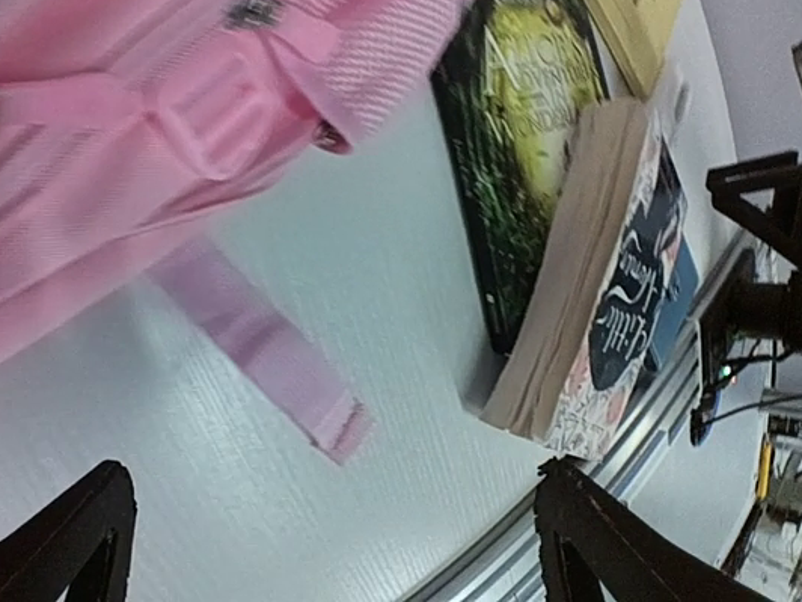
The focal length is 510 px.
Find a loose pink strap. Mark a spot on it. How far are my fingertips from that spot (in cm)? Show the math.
Where the fingertips would meet: at (343, 490), depth: about 9.4 cm
Loose pink strap: at (257, 361), depth: about 18.9 cm
Ahead = object depth - fingertip depth = 18.9 - 9.4 = 9.5 cm
Right of the fingertips: about -3.2 cm
Down from the fingertips: about -0.2 cm
Distance = sqrt(ahead^2 + right^2 + down^2) = sqrt(9.5^2 + (-3.2)^2 + (-0.2)^2) = 10.0 cm
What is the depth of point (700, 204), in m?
0.423
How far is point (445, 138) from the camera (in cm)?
24.2
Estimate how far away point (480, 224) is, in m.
0.243
